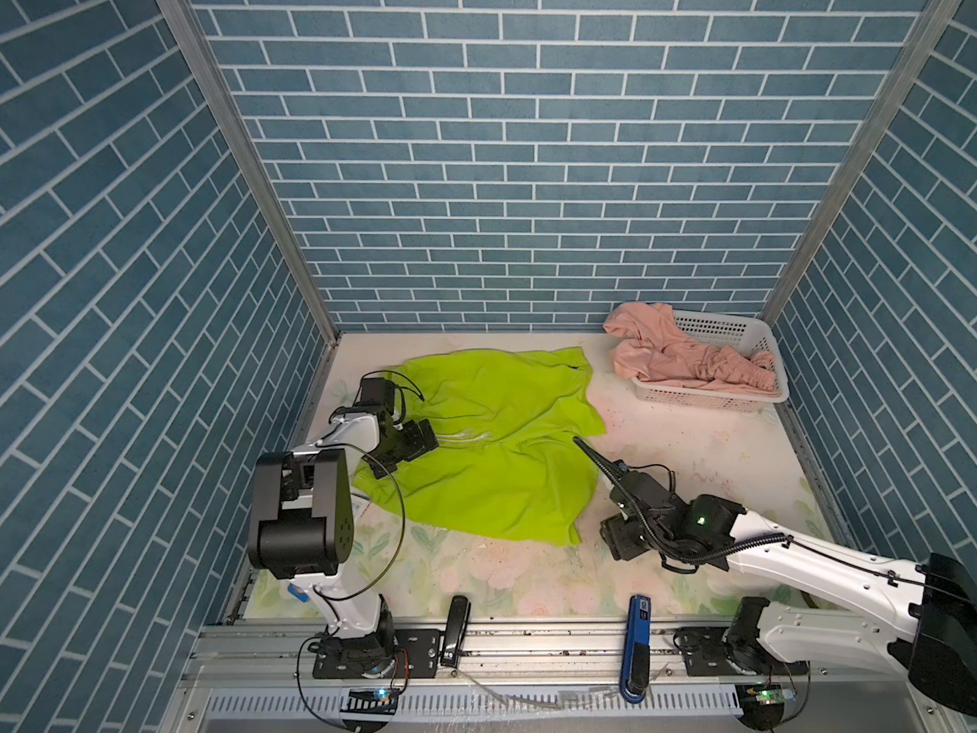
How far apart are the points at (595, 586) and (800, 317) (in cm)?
81.6
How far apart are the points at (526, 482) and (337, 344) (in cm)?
68.9
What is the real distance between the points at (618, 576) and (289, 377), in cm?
87.2
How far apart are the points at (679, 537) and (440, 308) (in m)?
0.879
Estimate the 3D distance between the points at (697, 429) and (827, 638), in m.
0.538
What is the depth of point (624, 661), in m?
0.743
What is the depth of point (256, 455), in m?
0.949
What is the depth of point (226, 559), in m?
0.852
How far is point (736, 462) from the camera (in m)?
0.988
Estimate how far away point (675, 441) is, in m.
1.031
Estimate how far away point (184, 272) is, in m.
0.753
